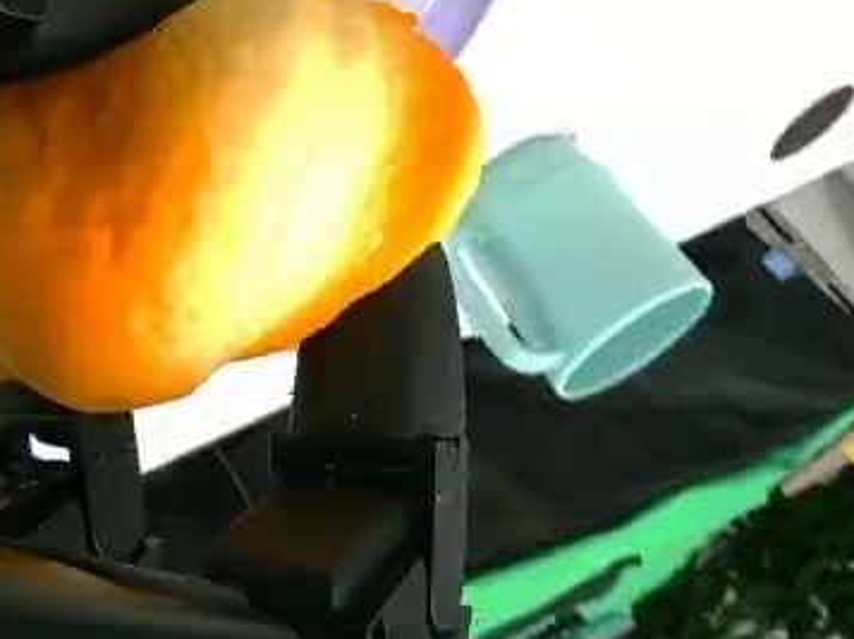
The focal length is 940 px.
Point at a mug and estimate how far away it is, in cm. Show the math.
Pixel: (572, 285)
Endpoints: (486, 341), (632, 206)
Apparent size = √((632 − 486)² + (341 − 206)²) = 199 px
True size ≈ 8.3 cm
Depth = focal length × true size / apparent size = 940 × 8.3 / 199 = 39.2 cm
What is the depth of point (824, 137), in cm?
57.0
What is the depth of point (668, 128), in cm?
45.6
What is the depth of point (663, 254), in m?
0.382
